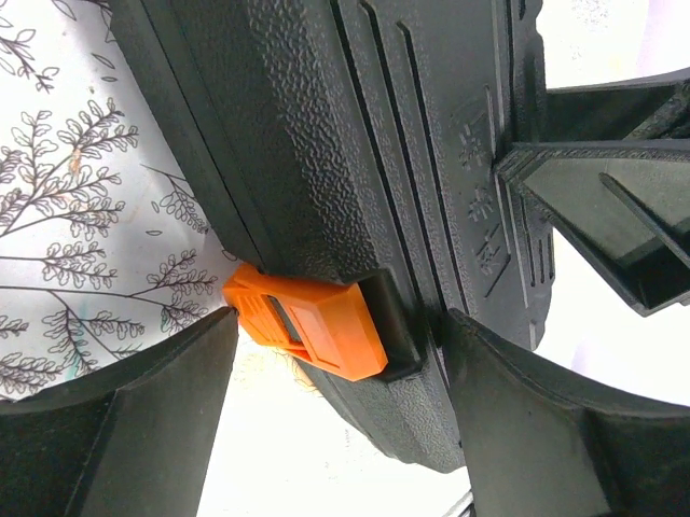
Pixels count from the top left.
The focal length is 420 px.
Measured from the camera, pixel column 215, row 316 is 5.2 in away.
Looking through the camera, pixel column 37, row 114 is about 4.0 in away.
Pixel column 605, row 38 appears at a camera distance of 17.9 in.
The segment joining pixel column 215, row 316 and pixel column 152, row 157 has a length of 2.0 in.
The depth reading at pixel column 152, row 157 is 4.9 in.
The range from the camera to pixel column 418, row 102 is 4.2 in.
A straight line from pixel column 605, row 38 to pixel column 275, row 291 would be 20.3 in long.
